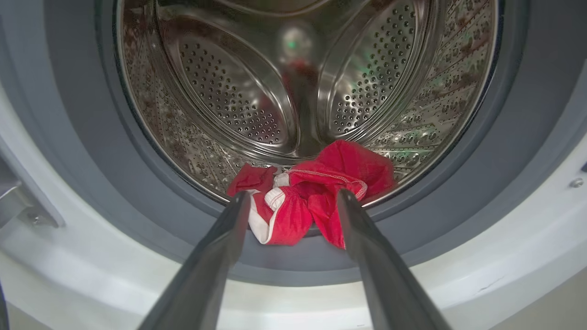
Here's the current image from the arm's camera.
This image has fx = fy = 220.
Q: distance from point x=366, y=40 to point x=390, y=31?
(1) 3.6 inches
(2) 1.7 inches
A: 2
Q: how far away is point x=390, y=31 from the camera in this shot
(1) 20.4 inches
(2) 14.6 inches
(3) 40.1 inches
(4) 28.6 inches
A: 2
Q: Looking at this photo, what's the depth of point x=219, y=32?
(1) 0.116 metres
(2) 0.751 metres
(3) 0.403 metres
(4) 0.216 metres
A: 3
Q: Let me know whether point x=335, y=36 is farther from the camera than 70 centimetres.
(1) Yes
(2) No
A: 2
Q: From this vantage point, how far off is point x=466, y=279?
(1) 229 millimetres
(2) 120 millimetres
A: 1
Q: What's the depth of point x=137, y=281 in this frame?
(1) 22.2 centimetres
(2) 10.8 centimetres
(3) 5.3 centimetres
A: 1
